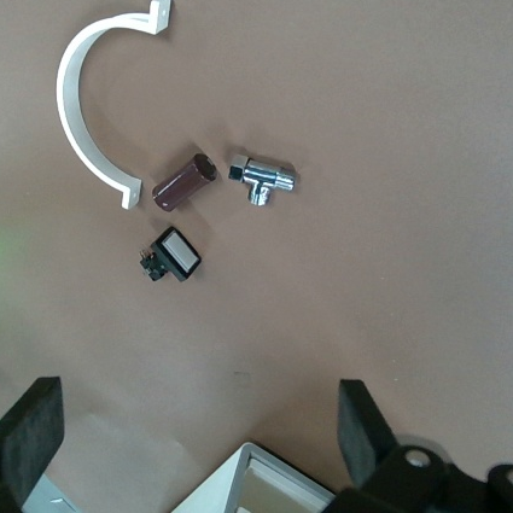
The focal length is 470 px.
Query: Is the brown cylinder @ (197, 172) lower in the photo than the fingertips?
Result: No.
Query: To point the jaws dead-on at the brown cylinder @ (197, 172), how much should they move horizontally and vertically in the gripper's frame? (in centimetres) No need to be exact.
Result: 2 centimetres left, then 9 centimetres up.
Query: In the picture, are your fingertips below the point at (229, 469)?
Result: No.
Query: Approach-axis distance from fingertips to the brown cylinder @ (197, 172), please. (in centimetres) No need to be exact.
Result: Roughly 27 centimetres.
